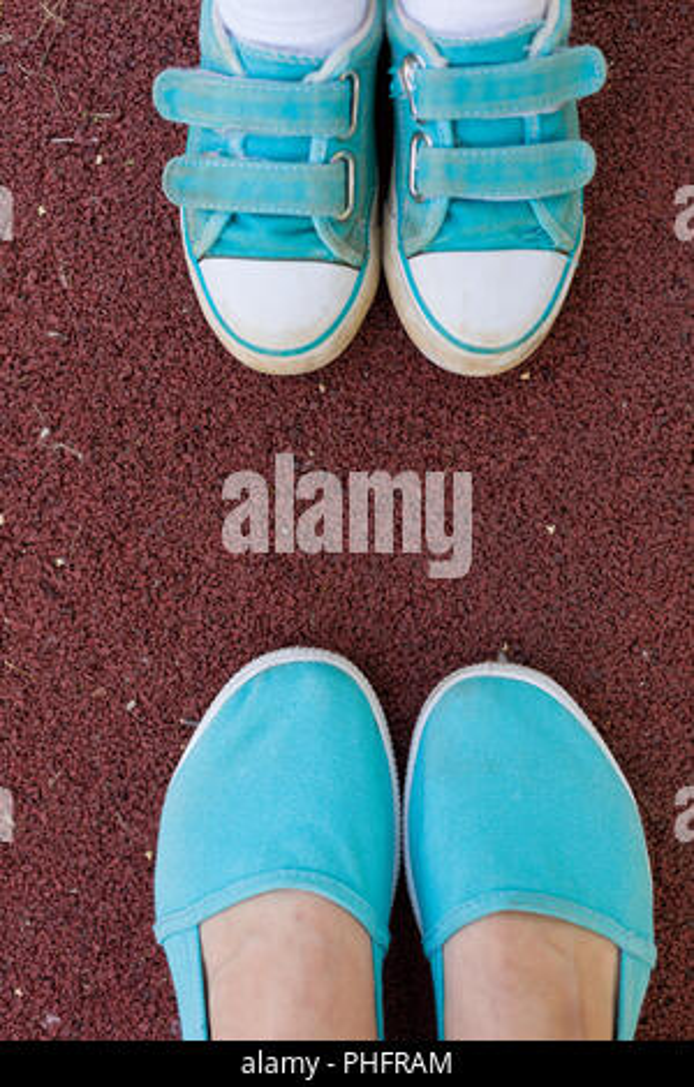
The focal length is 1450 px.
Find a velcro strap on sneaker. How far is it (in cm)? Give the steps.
Position in the image: (255, 105)
Edges: (156, 95), (352, 112)
Size in the image = sqrt((352 - 156)^2 + (112 - 95)^2) = 197 px
True size ≈ 7.1 cm
Distance from the camera = focal length * true size / size in the image = 1450 * 7.1 / 197 = 52.3 cm
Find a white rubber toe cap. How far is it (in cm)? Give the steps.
Position in the image: (278, 299)
Edges: (209, 294), (345, 304)
Size in the image = sqrt((345 - 209)^2 + (304 - 294)^2) = 136 px
True size ≈ 5.0 cm
Distance from the camera = focal length * true size / size in the image = 1450 * 5.0 / 136 = 53.3 cm
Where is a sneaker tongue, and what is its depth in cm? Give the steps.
Position in the image: (489, 135)
Edges: (489, 40), (489, 246)
Size in the image = 246 - 40 = 206 px
True size ≈ 7.5 cm
Distance from the camera = focal length * true size / size in the image = 1450 * 7.5 / 206 = 52.8 cm
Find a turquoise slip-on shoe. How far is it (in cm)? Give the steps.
Position in the image: (281, 812)
Edges: (183, 1034), (345, 660)
Size in the image = sqrt((345 - 183)^2 + (1034 - 660)^2) = 408 px
True size ≈ 15.8 cm
Distance from the camera = focal length * true size / size in the image = 1450 * 15.8 / 408 = 56.2 cm
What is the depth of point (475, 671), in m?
0.566
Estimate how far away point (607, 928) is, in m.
0.541
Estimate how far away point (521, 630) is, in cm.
56.9
